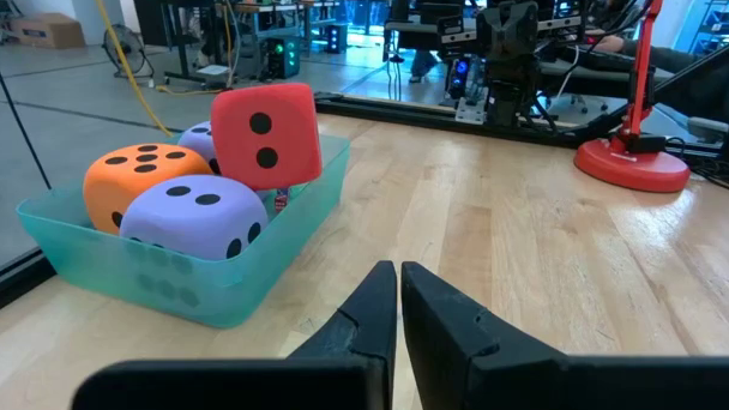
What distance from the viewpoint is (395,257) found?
1.195 feet

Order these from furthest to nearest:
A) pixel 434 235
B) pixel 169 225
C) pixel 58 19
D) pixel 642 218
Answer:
pixel 58 19 > pixel 642 218 > pixel 434 235 > pixel 169 225

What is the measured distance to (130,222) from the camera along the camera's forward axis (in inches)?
9.96

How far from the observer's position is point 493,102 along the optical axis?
27.51 inches

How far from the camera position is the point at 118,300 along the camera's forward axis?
0.292m

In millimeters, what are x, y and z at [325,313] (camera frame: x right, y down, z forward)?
(-30, 83, 296)

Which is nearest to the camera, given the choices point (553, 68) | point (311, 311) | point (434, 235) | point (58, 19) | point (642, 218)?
point (311, 311)

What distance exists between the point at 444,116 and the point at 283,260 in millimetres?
522

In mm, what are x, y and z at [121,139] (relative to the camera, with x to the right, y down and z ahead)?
(-1714, -460, 2700)

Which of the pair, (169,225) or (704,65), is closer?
(169,225)

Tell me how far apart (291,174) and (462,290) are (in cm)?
17.2

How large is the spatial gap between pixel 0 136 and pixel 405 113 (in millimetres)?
3270

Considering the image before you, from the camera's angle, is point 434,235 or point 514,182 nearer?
point 434,235

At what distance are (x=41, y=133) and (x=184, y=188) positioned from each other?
328.1cm

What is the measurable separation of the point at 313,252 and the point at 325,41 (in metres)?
5.407

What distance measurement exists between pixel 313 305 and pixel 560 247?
26.1cm

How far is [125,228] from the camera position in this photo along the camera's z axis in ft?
0.838

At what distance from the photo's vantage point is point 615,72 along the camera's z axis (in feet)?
3.591

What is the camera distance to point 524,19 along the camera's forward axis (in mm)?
487

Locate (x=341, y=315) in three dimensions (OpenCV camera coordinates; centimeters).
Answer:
(-0.4, 2.1, 7.3)

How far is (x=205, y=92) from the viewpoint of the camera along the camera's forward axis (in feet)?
13.062

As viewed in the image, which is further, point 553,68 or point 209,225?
point 553,68

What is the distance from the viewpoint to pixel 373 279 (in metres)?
0.092
